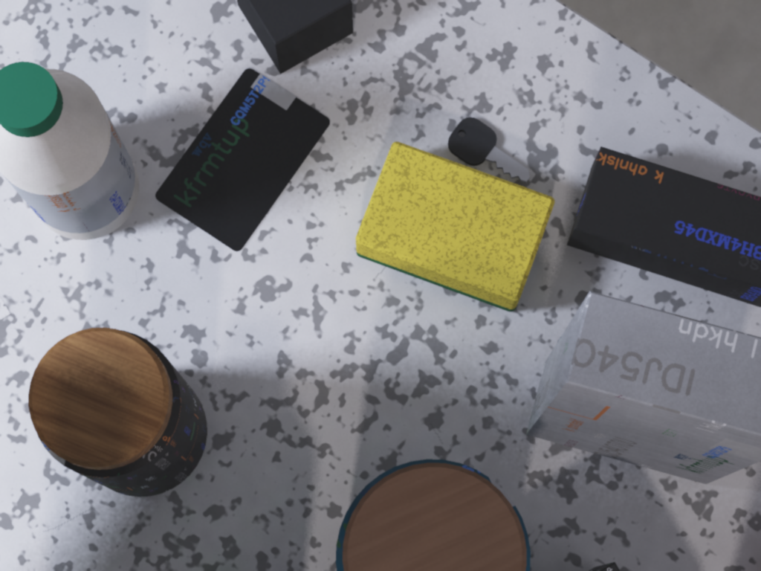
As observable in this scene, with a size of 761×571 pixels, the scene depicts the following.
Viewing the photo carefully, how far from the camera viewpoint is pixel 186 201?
0.822 metres

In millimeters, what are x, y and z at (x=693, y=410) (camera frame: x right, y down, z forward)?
(122, 49, 621)

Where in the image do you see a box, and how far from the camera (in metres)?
[652, 390], 0.623 metres

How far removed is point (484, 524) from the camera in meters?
0.650

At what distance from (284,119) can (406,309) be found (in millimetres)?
119

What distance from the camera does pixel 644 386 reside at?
0.623 meters

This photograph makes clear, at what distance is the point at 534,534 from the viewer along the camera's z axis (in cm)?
78.7

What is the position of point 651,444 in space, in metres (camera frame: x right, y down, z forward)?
(0.122, 0.072, 0.718)

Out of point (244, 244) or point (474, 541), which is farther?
point (244, 244)

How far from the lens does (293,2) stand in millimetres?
798

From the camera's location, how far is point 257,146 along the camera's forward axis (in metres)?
0.828

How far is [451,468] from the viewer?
2.147 feet

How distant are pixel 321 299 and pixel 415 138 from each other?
9.9 cm

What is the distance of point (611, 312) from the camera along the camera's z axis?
24.77 inches

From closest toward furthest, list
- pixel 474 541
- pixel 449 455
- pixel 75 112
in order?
pixel 474 541
pixel 75 112
pixel 449 455

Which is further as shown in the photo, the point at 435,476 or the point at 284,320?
the point at 284,320

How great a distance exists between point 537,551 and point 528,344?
10.4cm

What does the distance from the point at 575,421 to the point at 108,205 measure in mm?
252

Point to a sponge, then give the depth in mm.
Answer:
[453,226], 787 mm
